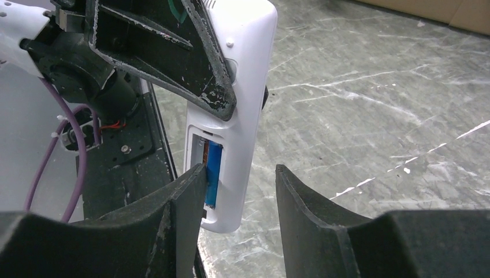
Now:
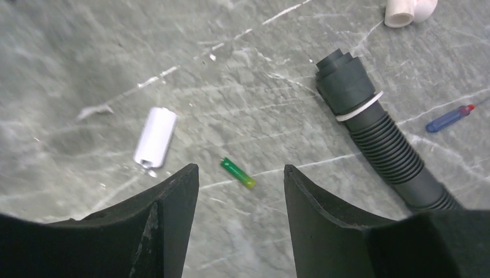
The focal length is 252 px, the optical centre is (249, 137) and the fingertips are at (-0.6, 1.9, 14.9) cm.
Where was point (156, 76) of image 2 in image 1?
[353, 187]
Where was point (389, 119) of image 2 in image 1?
out of view
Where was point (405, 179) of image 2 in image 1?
out of view
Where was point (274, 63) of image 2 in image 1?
[481, 179]
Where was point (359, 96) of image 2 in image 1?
out of view
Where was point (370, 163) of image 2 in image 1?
out of view
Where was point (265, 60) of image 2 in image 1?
[469, 175]
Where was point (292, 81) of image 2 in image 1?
out of view
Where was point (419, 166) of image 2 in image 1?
out of view
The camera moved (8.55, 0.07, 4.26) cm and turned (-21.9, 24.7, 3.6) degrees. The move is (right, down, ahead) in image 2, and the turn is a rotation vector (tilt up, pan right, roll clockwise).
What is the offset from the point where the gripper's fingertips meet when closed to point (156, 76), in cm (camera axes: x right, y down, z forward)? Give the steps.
Match in image 1: (353, 187)
Lens distortion: small
With the camera's turn undone = (353, 187) rotated by (21.9, -24.7, -3.6) degrees = (238, 85)
Shift in x = 238 - 156 = 82 px
Pixels from centre = 238 - 249 = -11 px
Depth = (focal length · move right - pixels from centre · move ahead) / shift = (252 · 8.55 - (-11) · 4.26) / 82 = (2154.6 - (-46.86)) / 82 = 2201.46 / 82 = 26.8 cm
Right of the camera = (x - centre x) · depth / focal length = (156 - 249) · 26.8 / 252 = -9.9 cm
Down from the camera = (y - centre y) · depth / focal length = (76 - 137) · 26.8 / 252 = -6.5 cm
From the fingertips = (right, down, depth) - fingertips = (-9.9, -6.5, 26.8) - (-0.6, 1.9, 14.9) = (-9.3, -8.4, 11.9) cm
Would closing now pinch that exact spot? no
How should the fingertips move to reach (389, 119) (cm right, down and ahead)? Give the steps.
Match in image 1: out of view, so can't triangulate
Depth by eye ≈ 27.2 cm
Right of the camera ≈ 15.3 cm
Down from the camera ≈ -2.0 cm
From the fingertips = (right, down, depth) - fingertips = (15.3, -2.0, 27.2) - (-0.6, 1.9, 14.9) = (15.9, -3.9, 12.3) cm
Would closing now pinch that exact spot? no
